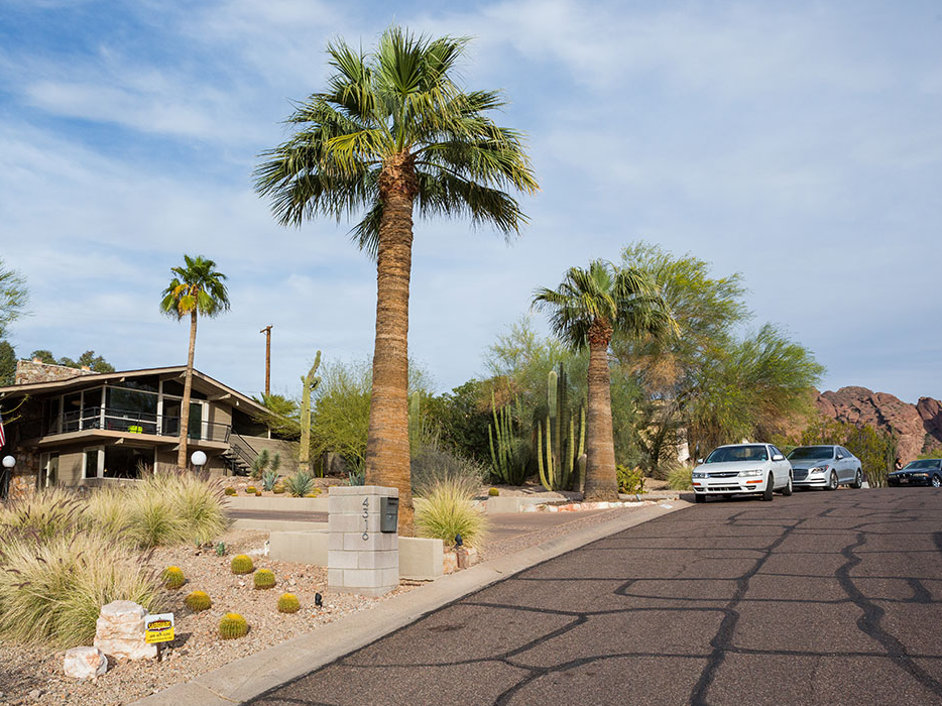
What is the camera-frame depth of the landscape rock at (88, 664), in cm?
672.7
